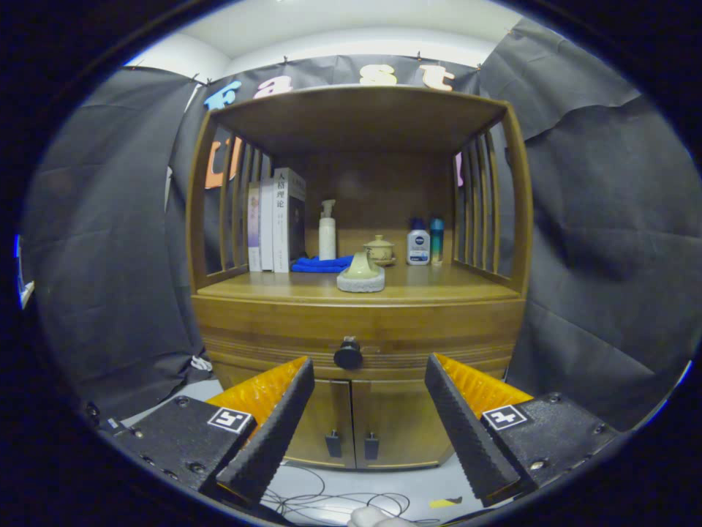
How far is the surface at [356, 299] from where the picture was taken?
Options: 20.2cm | 50.5cm | 32.0cm

32.0cm

Where along the depth axis is the countertop at [450, 286], counting from the camera?
Options: 37.1cm | 17.3cm

37.1cm

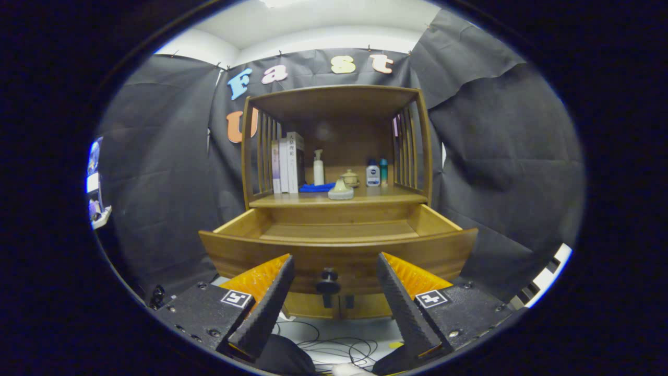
How far is the teal bottle at [383, 172] from where the picture was taken?
Options: 75.6cm | 44.4cm | 128.6cm

75.6cm

Where along the depth axis is the small jar at [349, 178], counting from the camera?
Options: 71.0cm | 154.7cm | 32.6cm

71.0cm

